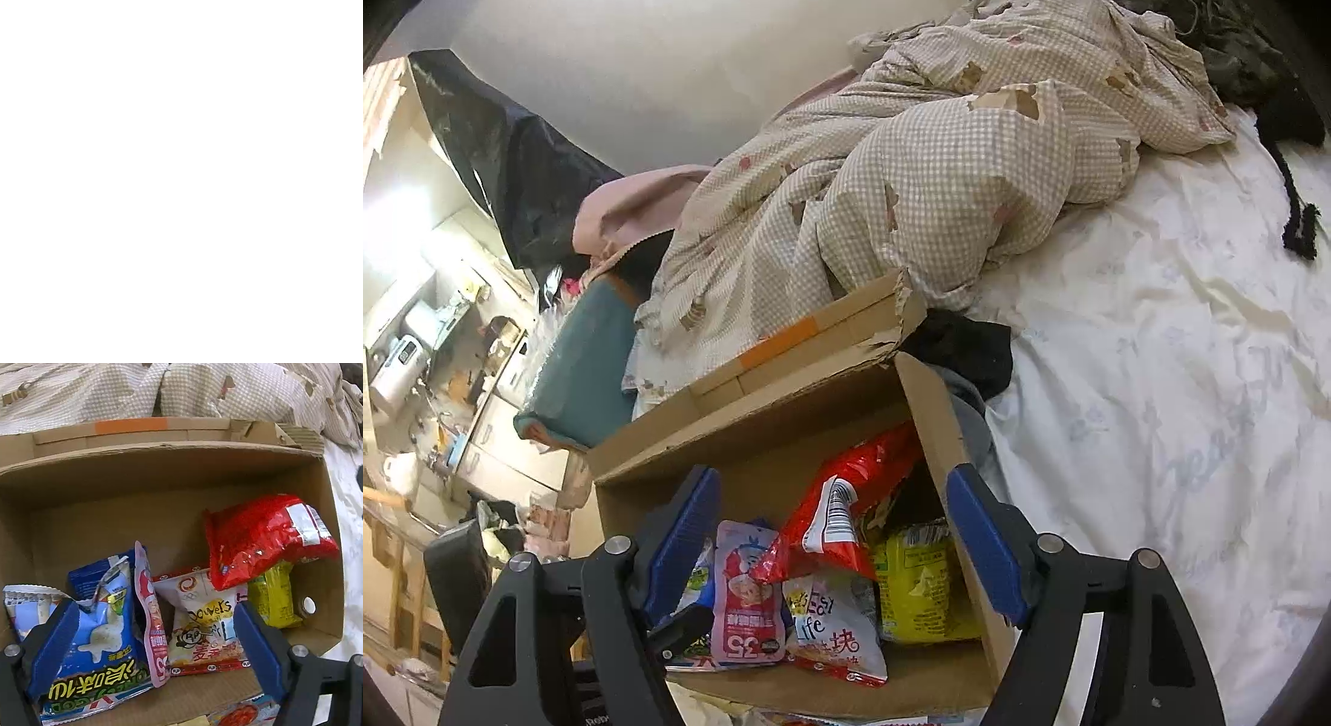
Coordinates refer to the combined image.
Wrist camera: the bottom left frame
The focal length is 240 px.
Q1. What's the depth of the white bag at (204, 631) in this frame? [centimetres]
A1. Roughly 19.6 centimetres

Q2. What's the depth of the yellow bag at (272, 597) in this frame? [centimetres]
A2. Roughly 21.2 centimetres

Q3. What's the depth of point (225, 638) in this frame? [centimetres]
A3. Roughly 17.4 centimetres

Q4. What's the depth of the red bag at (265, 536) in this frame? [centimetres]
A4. Roughly 16.8 centimetres

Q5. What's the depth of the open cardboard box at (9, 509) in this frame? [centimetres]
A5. Roughly 14.5 centimetres

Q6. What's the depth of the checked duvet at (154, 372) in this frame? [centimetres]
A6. Roughly 32.4 centimetres

